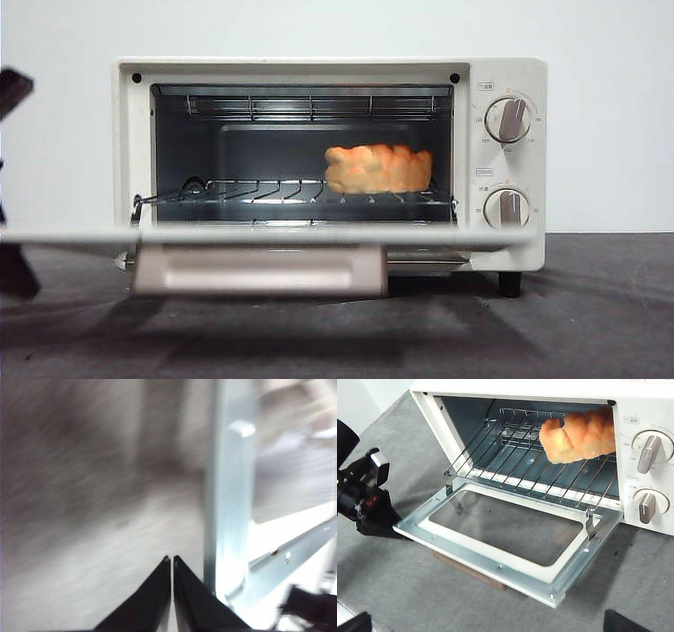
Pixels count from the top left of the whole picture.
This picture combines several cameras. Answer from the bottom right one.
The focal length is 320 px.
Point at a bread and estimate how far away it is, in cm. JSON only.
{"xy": [578, 435], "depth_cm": 36.3}
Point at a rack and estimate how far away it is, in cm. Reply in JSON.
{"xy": [524, 453], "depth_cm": 50.8}
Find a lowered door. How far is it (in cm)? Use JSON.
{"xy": [506, 541], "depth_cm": 49.1}
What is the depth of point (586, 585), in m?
0.405
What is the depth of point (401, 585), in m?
0.517
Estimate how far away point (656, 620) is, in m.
0.352
